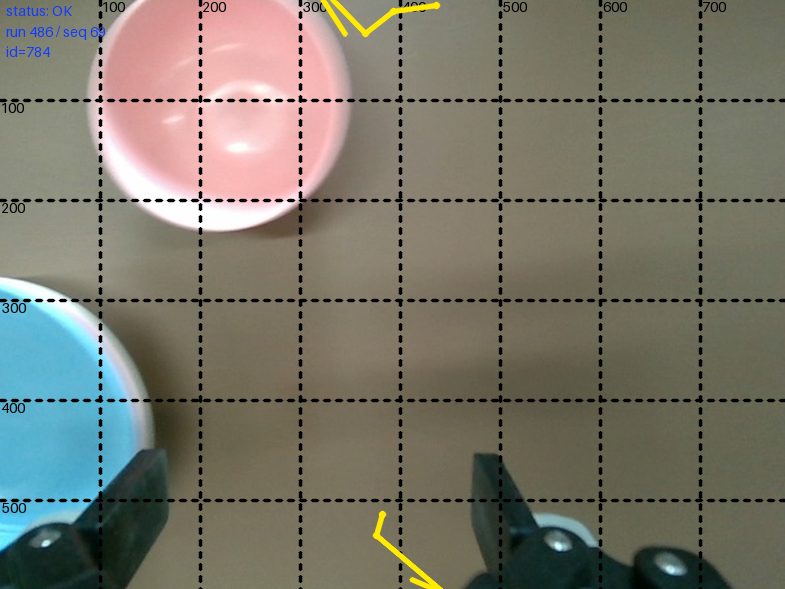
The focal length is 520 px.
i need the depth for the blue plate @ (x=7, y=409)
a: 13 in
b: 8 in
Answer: a: 13 in
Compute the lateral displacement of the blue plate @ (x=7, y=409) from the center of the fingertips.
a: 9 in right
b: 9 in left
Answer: b: 9 in left
